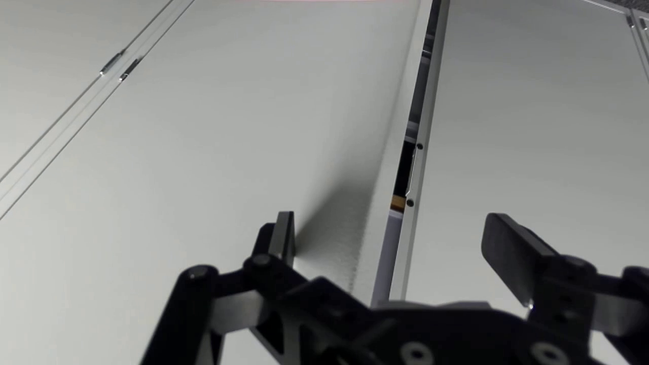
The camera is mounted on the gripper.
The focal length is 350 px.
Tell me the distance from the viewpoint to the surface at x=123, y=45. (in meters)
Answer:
It's roughly 0.741 meters from the lens.
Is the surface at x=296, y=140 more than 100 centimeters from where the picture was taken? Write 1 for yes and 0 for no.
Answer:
0
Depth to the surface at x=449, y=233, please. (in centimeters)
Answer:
Estimated at 65.4 centimeters.
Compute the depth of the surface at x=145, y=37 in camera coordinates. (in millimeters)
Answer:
Somewhere near 762 millimeters.
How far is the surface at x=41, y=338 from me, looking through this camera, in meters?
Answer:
It's 0.449 meters away.
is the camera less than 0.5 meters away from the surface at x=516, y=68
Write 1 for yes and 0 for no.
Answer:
0
